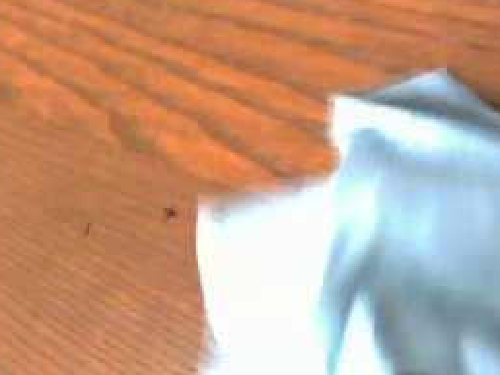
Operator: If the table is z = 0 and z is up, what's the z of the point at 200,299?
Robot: 0.0 cm
